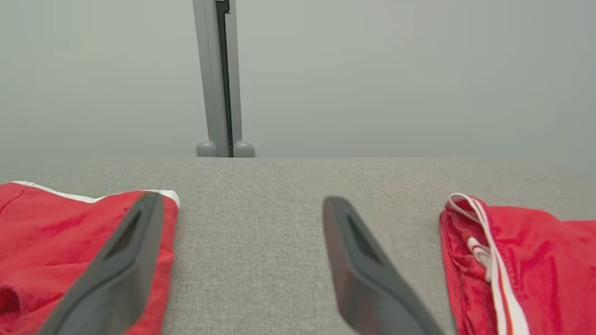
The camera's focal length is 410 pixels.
### Could you estimate how far pixel (454, 287) is from the camera?
Approx. 27.7 centimeters.

### Could you estimate how far pixel (381, 141) is from the camera?
Approx. 74.0 centimeters.

### Could you estimate how far pixel (507, 129) is from the camera?
Approx. 72.5 centimeters.

### Could you estimate how far pixel (102, 42) is from the camera?
Approx. 65.1 centimeters.

### Could you estimate how far pixel (498, 276) is from the camera?
Approx. 26.2 centimeters.

### Could you estimate how far pixel (135, 246) is from the camera?
Approx. 8.1 centimeters.

### Please tell me the depth of pixel (27, 98) as seen from the camera.
Approx. 70.0 centimeters.

